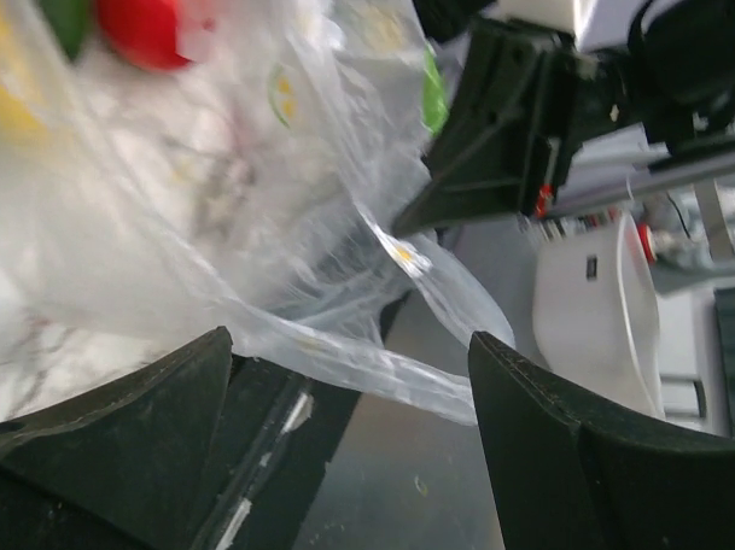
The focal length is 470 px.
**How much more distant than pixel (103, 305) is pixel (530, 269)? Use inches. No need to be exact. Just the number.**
22

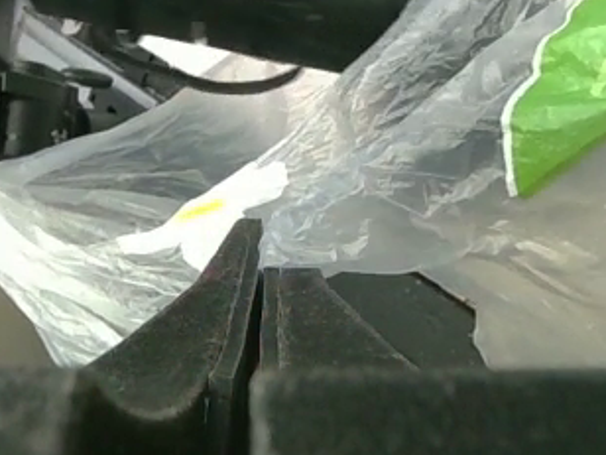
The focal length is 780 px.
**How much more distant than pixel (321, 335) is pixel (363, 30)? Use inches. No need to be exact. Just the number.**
4

